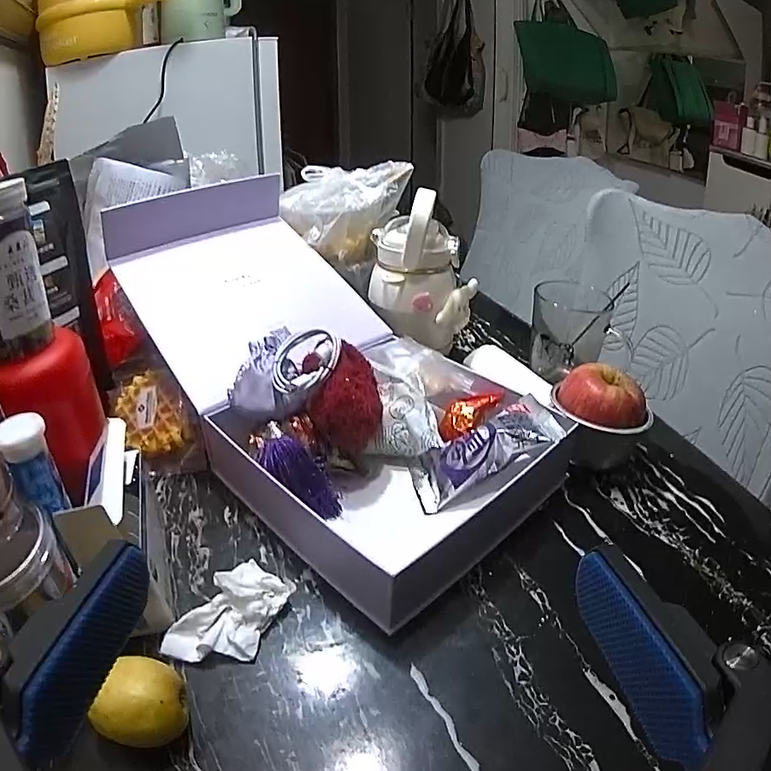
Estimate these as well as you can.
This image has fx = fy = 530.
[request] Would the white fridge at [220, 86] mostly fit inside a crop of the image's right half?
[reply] no
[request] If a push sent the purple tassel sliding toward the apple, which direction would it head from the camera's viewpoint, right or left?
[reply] right
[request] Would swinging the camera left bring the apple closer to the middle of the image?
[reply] no
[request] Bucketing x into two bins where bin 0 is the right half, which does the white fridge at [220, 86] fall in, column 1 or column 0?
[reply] column 1
